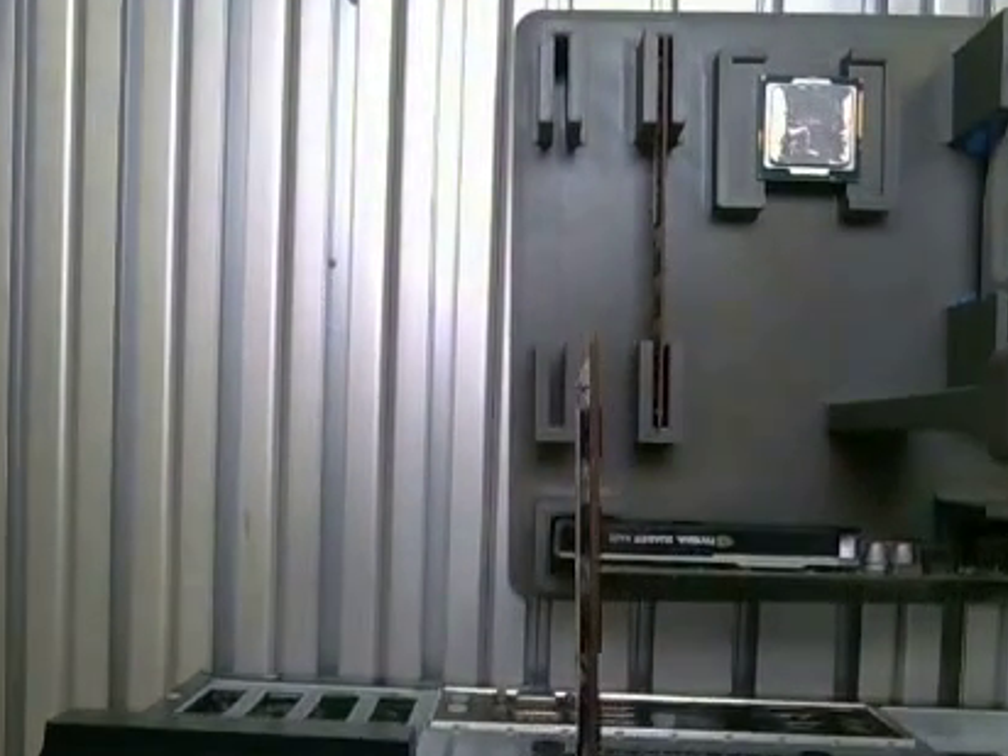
1. Is the square processor chip's width bigger than 0.02 m? (yes/no)
yes
2. Give the depth of the square processor chip relative to the camera. [m]
0.338 m
